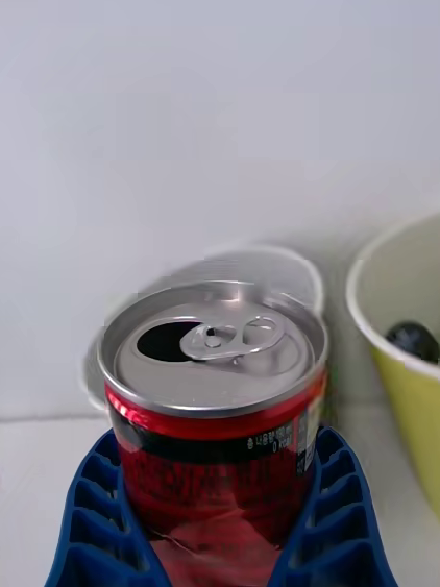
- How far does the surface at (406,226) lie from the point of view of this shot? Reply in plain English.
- 325 mm from the camera.
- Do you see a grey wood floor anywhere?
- No.
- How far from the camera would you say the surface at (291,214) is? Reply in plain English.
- Estimated at 352 mm.
